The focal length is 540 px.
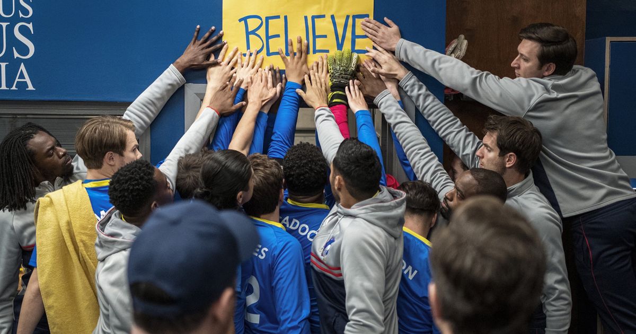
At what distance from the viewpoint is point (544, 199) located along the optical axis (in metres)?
2.54

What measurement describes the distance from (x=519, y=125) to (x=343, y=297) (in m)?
1.20

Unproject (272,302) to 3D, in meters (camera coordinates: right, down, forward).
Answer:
(-0.18, 0.53, 2.09)

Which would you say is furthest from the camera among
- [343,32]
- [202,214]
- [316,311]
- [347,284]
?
[343,32]

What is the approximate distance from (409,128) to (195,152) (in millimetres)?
1076

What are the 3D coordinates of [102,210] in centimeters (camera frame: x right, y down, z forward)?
(-88, 18, 220)

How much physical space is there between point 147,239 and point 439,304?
0.58 meters

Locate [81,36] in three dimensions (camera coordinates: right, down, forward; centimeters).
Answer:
(-125, -69, 285)

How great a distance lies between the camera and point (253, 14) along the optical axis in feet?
9.35

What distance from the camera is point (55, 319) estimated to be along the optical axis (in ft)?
6.97

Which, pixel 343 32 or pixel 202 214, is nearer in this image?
pixel 202 214

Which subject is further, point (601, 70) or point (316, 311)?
point (601, 70)

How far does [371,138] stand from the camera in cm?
261

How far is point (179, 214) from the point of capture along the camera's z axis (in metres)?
1.06

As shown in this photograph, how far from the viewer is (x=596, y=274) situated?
2656 mm

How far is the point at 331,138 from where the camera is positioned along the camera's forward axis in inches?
99.7

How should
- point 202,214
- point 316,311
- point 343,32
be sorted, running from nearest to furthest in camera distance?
1. point 202,214
2. point 316,311
3. point 343,32

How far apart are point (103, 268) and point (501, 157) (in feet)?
5.87

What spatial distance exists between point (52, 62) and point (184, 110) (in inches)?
28.6

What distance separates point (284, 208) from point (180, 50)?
3.60 ft

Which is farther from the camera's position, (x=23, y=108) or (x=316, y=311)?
(x=23, y=108)

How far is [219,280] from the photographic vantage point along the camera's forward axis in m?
1.02

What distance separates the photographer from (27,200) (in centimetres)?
230
